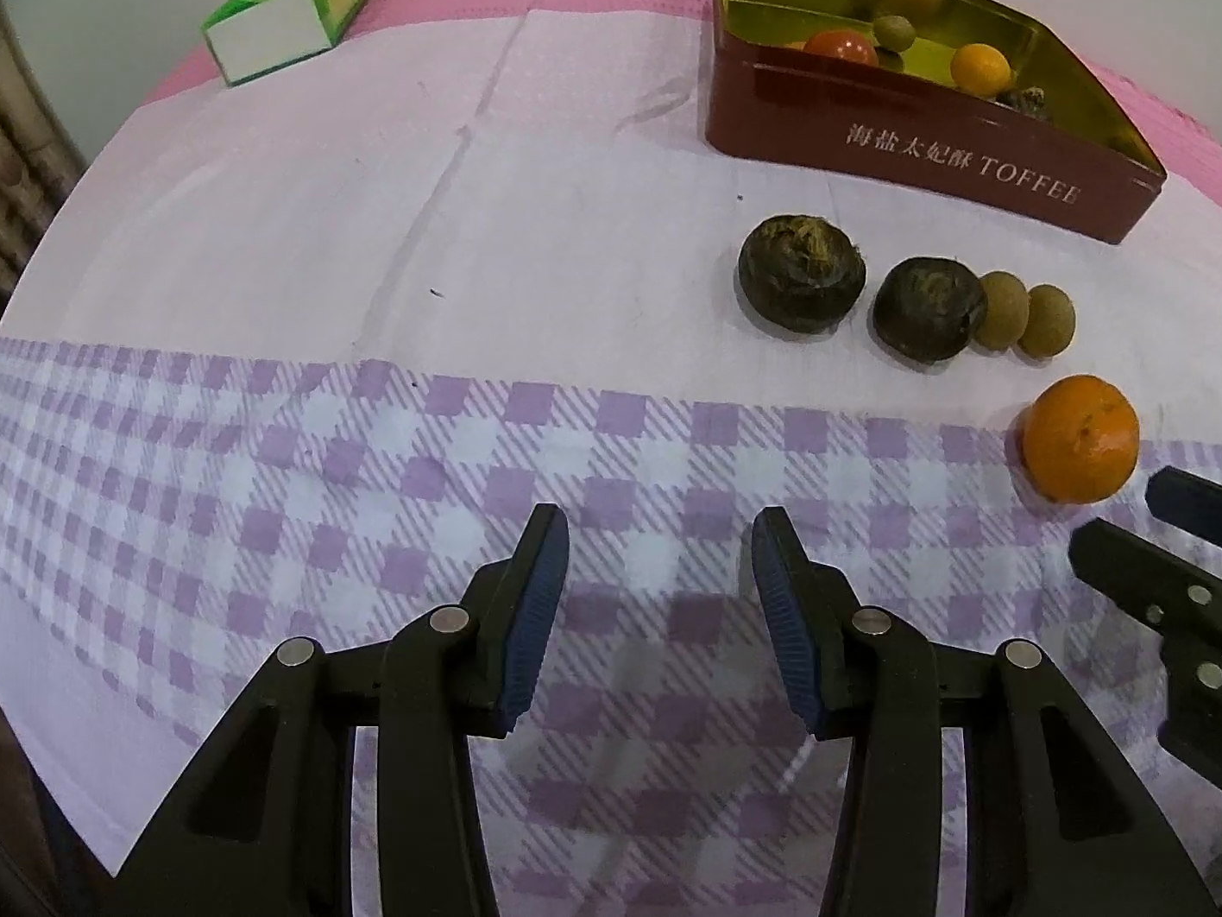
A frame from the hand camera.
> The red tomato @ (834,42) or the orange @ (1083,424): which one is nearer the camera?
orange
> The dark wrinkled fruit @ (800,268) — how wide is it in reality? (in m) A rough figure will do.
0.04
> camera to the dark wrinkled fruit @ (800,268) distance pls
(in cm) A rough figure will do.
14
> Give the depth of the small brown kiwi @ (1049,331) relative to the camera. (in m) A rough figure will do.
0.15
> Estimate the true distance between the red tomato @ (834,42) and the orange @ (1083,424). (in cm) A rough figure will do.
15
